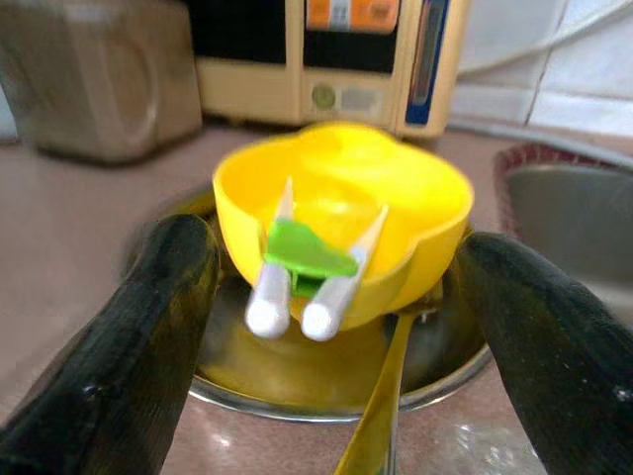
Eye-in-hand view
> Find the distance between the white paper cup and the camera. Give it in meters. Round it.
No white paper cup in this image.
> Checking: how far is the gold spoon handle at (381, 405) from the spot at (306, 310)? Give it in meters. Round it.
0.04 m.
